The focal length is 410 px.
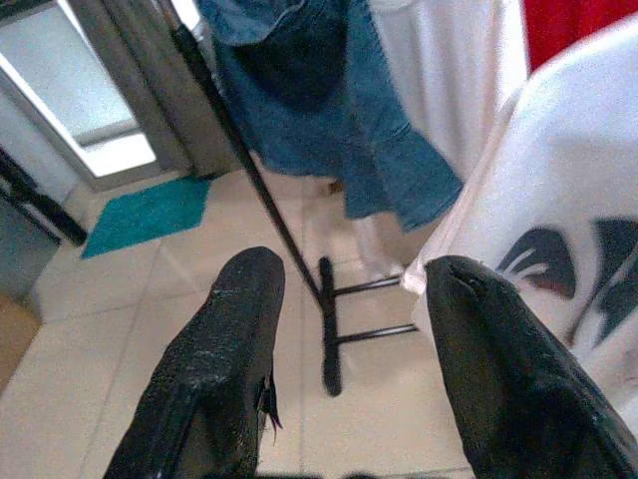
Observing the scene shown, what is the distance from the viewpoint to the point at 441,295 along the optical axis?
91 millimetres

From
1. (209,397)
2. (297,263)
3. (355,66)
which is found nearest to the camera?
(209,397)

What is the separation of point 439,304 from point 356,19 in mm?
386

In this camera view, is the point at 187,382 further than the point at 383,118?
No

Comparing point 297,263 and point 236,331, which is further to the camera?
point 297,263

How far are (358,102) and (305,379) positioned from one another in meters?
0.640

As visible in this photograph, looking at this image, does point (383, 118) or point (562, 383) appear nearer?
point (562, 383)

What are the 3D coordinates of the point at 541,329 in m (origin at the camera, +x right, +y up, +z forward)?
(0.037, -0.015, 0.068)

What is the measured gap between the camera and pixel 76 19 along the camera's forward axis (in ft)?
3.892

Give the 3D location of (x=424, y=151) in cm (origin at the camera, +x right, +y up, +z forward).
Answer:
(12.7, 11.1, 49.7)

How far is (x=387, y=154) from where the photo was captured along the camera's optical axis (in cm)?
49.1

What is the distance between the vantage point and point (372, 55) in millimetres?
417

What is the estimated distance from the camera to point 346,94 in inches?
19.92

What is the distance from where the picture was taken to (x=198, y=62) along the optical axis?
53.5 centimetres

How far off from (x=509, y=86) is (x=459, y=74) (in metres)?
0.064

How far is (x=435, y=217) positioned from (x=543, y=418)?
50.6cm

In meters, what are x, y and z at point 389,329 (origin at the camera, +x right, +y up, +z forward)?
(0.151, -0.197, 0.899)

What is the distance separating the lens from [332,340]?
925mm

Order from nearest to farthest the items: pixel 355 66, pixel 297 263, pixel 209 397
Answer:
1. pixel 209 397
2. pixel 355 66
3. pixel 297 263

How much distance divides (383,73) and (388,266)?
0.699 meters

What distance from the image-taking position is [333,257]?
1149 millimetres

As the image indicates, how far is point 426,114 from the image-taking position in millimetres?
555

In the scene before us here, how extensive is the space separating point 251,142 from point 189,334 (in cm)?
67.3
